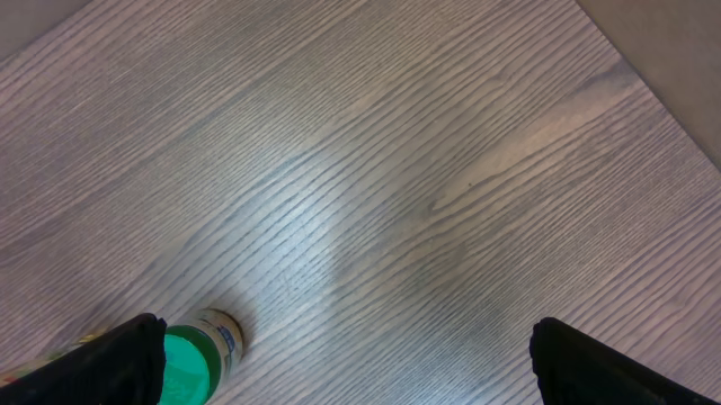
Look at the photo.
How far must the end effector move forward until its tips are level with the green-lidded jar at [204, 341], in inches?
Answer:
5in
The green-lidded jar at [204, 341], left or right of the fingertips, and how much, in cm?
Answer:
left by 12cm
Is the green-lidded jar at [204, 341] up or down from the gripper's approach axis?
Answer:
down
